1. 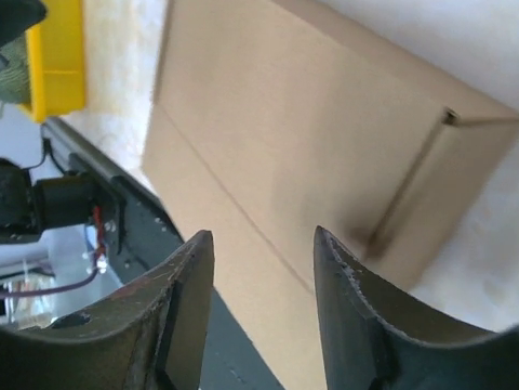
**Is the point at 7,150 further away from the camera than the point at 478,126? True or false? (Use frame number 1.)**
true

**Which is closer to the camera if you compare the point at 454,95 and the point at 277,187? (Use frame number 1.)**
the point at 454,95

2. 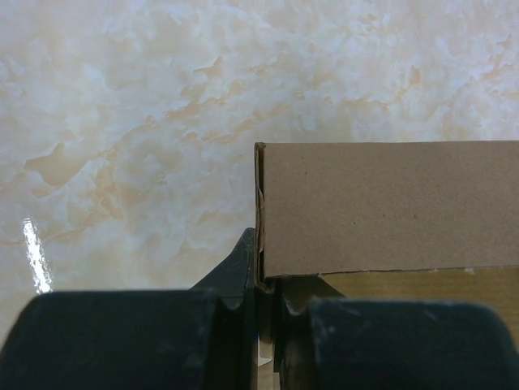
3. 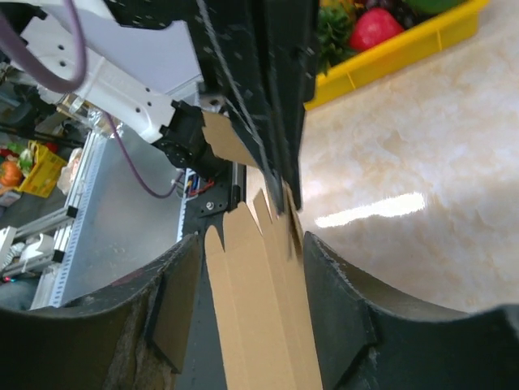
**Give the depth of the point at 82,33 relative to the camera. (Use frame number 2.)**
24.8 cm

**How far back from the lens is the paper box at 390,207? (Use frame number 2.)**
8.8 cm

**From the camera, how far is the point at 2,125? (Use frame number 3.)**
246.1 cm

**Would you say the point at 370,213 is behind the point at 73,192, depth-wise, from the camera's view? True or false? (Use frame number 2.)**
false

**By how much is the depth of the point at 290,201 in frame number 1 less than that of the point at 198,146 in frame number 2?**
10.4 cm

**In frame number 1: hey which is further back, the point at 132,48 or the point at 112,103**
the point at 112,103

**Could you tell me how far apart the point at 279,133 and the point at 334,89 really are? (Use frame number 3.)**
37.4 cm

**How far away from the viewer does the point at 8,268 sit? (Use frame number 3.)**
84.4 cm

